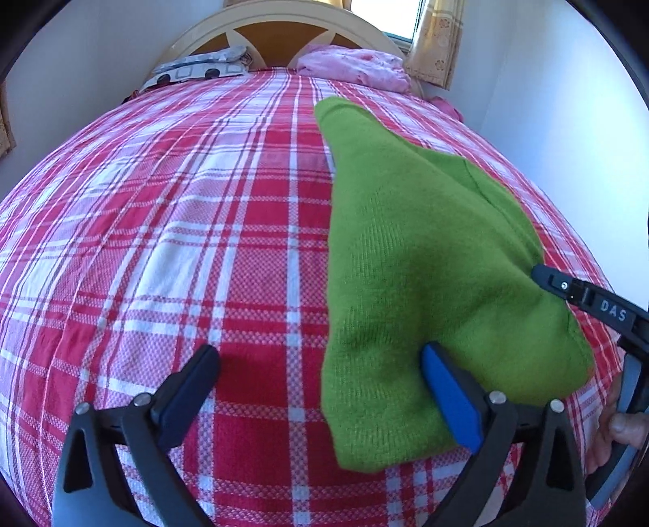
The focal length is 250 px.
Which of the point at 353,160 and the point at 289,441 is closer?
the point at 289,441

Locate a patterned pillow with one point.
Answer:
(199,68)

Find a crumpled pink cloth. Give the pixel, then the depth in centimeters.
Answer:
[357,67], 85.1 centimeters

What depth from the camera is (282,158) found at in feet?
0.848

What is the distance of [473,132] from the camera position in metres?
0.666

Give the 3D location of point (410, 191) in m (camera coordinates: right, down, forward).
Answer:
(0.054, -0.050, 0.132)

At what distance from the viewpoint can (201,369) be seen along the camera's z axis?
0.302 ft

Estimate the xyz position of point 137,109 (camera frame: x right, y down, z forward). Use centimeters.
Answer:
(-57.8, -53.6, 49.5)

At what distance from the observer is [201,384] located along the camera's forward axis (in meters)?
0.090

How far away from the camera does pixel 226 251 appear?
16.3 cm

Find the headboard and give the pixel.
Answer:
(283, 24)

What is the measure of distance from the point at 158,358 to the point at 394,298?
12.6 centimetres

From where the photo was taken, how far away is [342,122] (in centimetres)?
19.4

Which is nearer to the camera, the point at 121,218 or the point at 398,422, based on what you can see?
the point at 398,422

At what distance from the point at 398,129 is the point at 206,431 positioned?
0.536 m

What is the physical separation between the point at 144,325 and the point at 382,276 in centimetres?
13.7

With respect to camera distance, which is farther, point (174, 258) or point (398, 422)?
point (174, 258)

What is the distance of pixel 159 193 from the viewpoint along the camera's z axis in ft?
0.662

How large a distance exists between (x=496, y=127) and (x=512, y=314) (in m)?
1.996

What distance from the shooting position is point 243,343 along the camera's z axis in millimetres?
124
